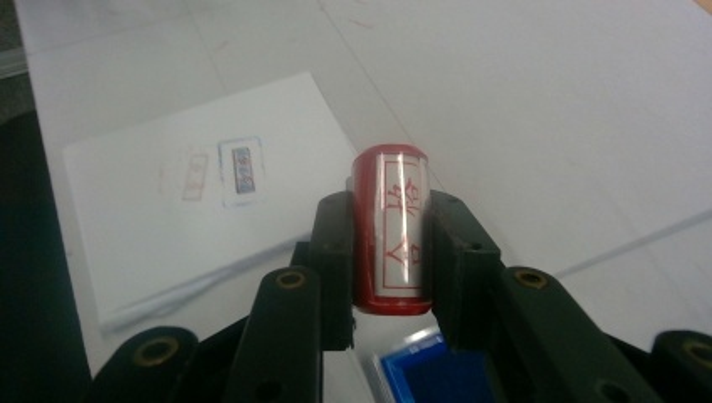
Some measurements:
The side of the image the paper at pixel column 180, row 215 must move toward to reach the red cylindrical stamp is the right.
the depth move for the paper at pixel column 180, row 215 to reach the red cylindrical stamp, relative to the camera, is closer
